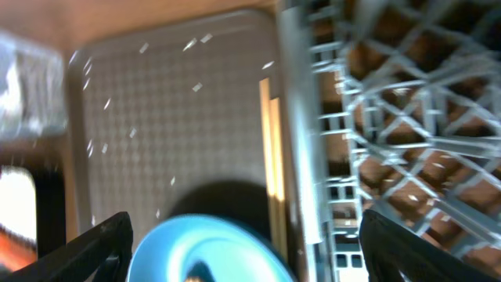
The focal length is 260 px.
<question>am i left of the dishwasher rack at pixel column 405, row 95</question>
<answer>yes</answer>
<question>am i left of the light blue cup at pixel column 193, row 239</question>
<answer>no</answer>
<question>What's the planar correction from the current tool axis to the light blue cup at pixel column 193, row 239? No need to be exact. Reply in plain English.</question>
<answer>To center the light blue cup at pixel column 193, row 239 on the tool axis, the gripper moves 6 centimetres left and 16 centimetres down.</answer>
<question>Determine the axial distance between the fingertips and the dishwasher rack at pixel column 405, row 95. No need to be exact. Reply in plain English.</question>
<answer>For the fingertips to be even with the dishwasher rack at pixel column 405, row 95, the arm must advance 15 centimetres.</answer>
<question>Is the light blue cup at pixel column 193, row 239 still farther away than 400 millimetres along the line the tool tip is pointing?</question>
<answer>no</answer>
